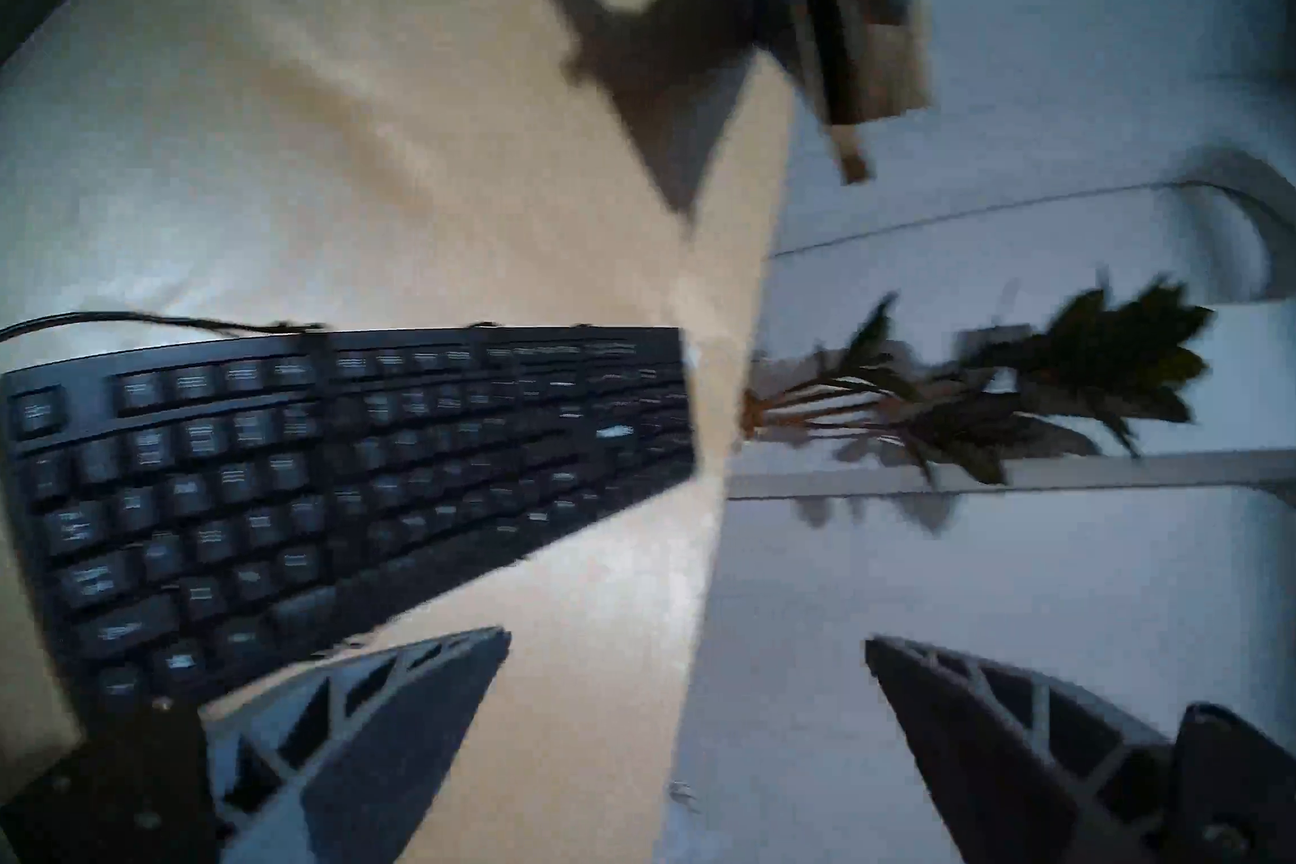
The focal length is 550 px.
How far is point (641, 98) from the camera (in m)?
0.475
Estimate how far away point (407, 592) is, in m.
0.263
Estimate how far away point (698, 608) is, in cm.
51.6
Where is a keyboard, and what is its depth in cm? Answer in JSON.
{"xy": [224, 507], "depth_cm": 19.7}
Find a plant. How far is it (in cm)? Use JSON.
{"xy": [1106, 363], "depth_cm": 125.6}
